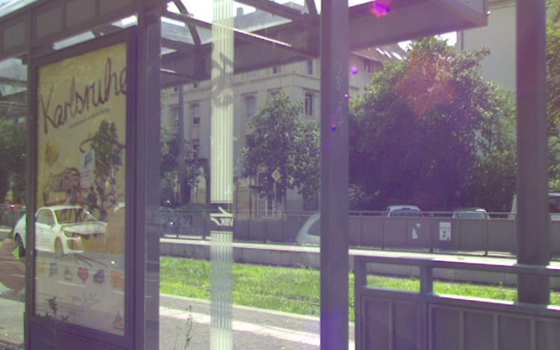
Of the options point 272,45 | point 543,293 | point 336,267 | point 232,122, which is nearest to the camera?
point 232,122

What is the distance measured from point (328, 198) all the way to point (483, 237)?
12365 millimetres

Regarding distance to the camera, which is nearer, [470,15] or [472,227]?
[470,15]

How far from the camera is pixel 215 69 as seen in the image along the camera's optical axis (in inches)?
125

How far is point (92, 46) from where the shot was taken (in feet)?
13.2

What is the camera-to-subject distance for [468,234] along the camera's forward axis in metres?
14.3

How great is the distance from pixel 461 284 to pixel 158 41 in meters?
8.55

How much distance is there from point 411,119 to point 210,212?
84.5ft

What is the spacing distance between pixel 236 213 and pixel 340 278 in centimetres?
893

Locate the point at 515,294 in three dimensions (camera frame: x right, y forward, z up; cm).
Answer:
(362, 950, -178)

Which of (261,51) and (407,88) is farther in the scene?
(407,88)

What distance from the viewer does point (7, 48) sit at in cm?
477

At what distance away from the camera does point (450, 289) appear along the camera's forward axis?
9.99 meters

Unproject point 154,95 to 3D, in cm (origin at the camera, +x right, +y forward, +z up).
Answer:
(-72, 365, 44)

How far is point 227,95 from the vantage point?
10.4ft

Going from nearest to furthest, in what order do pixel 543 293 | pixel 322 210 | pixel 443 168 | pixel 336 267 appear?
1. pixel 322 210
2. pixel 543 293
3. pixel 336 267
4. pixel 443 168

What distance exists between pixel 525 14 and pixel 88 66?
2.70 meters

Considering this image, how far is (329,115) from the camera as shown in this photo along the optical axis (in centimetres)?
265

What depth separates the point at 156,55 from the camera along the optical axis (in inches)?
145

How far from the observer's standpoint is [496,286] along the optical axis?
1104 centimetres

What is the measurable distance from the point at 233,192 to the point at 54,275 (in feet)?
35.6

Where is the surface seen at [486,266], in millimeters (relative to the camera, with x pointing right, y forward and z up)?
(3841, 11498, -1644)

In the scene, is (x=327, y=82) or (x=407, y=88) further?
(x=407, y=88)
